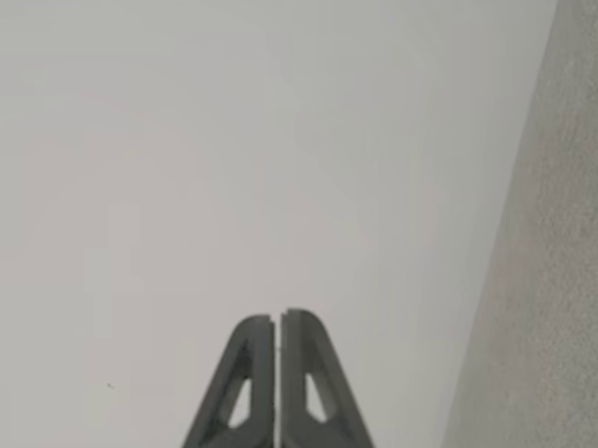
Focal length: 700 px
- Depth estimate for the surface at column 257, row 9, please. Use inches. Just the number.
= 20.6
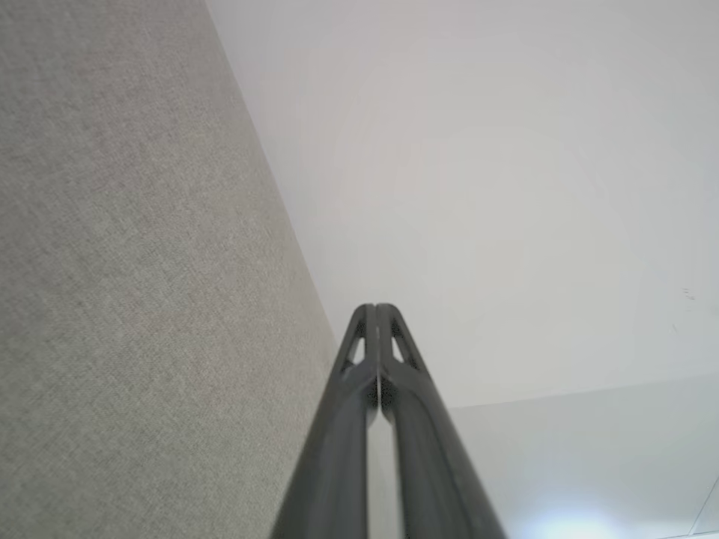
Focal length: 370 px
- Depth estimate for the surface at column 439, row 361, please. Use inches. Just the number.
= 31.7
